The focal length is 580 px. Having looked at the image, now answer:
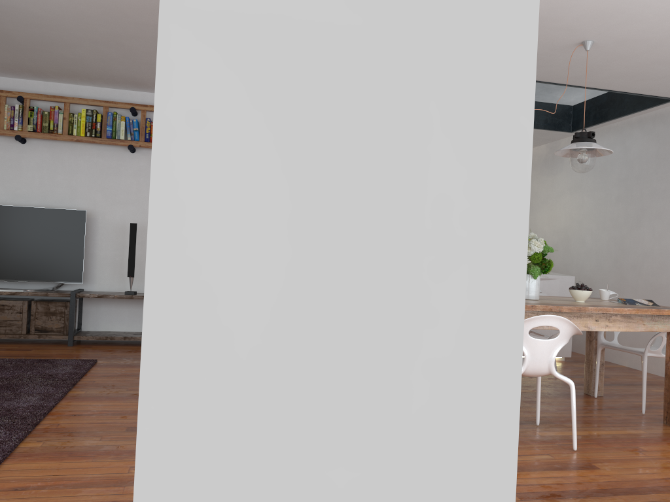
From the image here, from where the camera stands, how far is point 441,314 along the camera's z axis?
1.22 m

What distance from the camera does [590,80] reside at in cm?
478

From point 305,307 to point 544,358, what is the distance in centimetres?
227

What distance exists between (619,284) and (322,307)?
18.4 feet

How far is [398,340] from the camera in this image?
3.93 feet

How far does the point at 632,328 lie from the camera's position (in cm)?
353

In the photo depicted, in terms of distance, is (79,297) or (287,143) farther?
(79,297)

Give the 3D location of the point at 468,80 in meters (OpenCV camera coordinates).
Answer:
(0.28, -0.36, 1.23)

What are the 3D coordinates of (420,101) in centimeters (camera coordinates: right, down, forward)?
(18, -31, 121)

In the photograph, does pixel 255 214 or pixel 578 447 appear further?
pixel 578 447

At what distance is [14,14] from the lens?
13.1ft

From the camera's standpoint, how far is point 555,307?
11.0 ft

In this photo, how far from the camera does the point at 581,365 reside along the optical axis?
570 cm

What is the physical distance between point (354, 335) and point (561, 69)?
13.5 ft

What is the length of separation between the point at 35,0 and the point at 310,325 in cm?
365

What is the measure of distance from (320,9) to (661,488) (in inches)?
101

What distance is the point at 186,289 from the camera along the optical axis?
1.10m

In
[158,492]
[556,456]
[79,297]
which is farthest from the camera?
[79,297]

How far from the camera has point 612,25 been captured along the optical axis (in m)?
3.67

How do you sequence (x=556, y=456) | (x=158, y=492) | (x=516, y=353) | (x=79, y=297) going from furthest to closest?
(x=79, y=297) → (x=556, y=456) → (x=516, y=353) → (x=158, y=492)

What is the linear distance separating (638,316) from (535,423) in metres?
0.91

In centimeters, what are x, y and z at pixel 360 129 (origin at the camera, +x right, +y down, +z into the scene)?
(5, -25, 118)

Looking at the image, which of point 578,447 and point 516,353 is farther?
point 578,447
